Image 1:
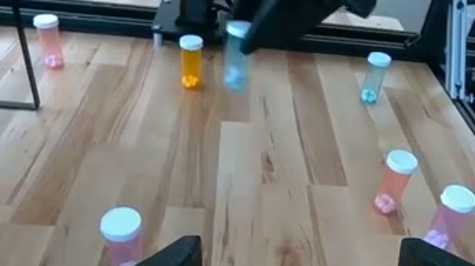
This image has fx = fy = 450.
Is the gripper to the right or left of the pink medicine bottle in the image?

right

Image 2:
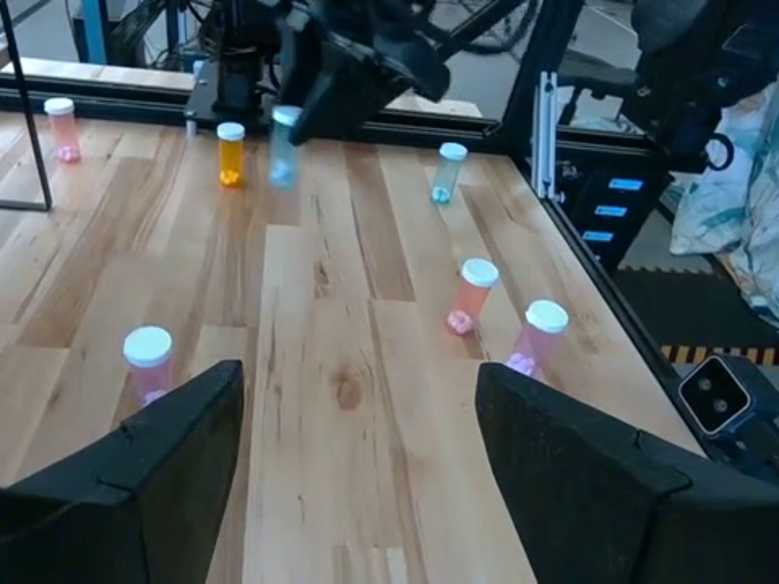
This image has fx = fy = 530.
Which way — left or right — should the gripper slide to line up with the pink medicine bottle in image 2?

left

